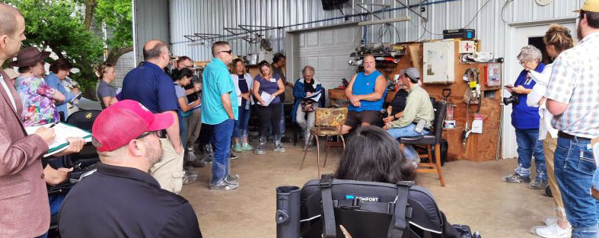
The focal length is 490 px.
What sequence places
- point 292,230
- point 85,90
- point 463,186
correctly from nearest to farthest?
point 292,230
point 463,186
point 85,90

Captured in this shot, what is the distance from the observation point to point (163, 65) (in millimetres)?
4090

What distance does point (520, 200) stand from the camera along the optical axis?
16.0 ft

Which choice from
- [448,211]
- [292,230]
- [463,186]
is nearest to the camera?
[292,230]

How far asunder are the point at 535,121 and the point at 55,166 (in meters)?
4.59

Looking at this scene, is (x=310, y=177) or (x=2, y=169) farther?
(x=310, y=177)

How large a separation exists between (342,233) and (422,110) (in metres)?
3.94

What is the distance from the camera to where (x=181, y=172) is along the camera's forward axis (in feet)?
12.6

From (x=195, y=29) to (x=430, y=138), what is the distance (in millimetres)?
11225

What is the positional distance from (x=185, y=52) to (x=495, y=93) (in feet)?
36.4

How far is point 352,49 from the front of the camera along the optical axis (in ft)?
31.8

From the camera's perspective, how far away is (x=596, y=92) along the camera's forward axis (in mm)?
2631

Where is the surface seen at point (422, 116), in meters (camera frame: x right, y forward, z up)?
(1.40, 5.56, 0.03)

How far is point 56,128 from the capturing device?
8.14 feet

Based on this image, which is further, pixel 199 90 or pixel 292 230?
pixel 199 90

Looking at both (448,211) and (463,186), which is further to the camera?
(463,186)

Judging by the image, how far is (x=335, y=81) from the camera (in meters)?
10.2

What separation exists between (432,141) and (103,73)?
4.33m

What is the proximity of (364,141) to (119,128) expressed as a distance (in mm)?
990

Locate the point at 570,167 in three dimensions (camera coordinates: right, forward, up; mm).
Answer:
(1535, 2750, -276)

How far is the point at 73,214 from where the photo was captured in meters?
1.58

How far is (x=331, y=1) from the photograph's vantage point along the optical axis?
388 inches

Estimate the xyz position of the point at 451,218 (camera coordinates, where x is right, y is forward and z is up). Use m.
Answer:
(1.36, 4.34, -0.89)
